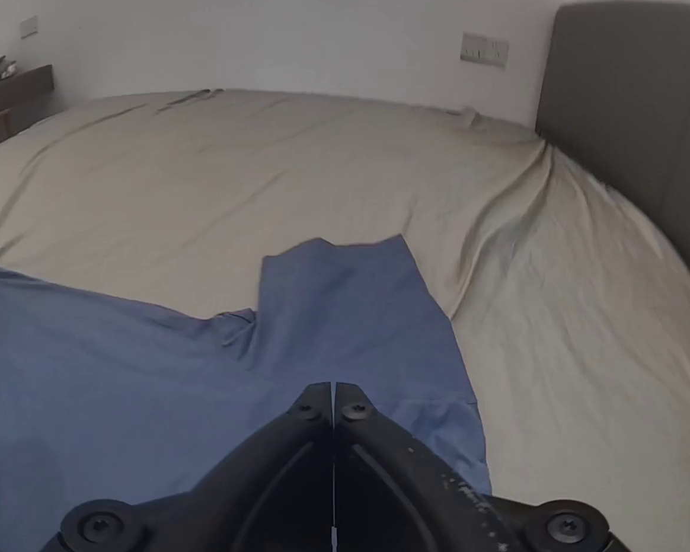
From where this photo was taken, how far away is point 371,255? I need it in meters.
=> about 0.391 m
From where this photo was taken, how far away is point 423,125? I need it in meters.
=> about 0.869 m
From where this photo was taken, how far away is point 489,223? I need it in meters.
=> about 0.473 m
From where this photo was taken, how far away is point 473,93? I need it in meters.
=> about 1.057 m
From where this photo was taken, how far away is point 328,233? I need it in meters.
=> about 0.432 m
From where this photo was taken, how far away is point 411,198? I need it in meters.
=> about 0.518 m
I'm wondering how far point 489,223 is from point 371,255. I need it in meters.
=> about 0.210 m
